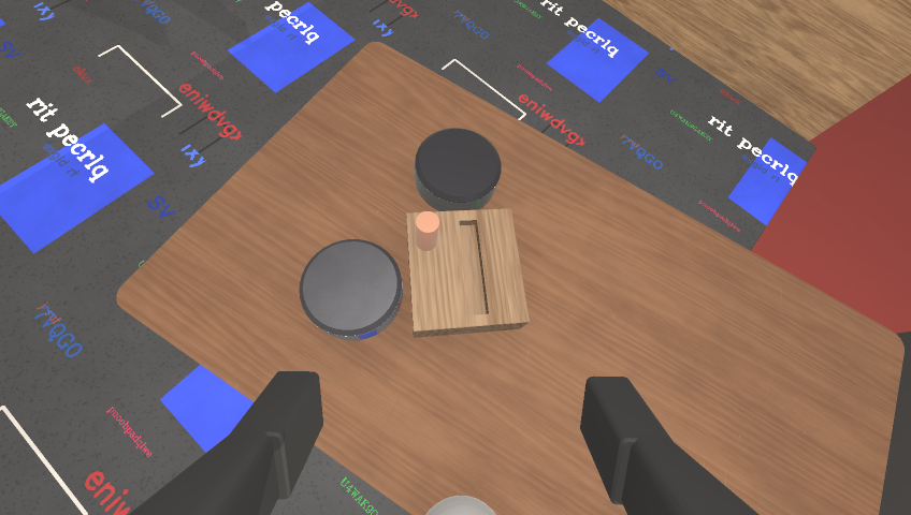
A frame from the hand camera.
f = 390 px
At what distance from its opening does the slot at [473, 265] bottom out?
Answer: 11mm
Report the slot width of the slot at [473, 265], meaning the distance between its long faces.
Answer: 17mm
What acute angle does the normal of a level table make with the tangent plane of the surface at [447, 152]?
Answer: 90 deg
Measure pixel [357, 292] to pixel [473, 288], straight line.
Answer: 100mm
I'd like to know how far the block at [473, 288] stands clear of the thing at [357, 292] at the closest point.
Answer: 7mm
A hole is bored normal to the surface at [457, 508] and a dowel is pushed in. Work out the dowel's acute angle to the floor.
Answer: 25 deg
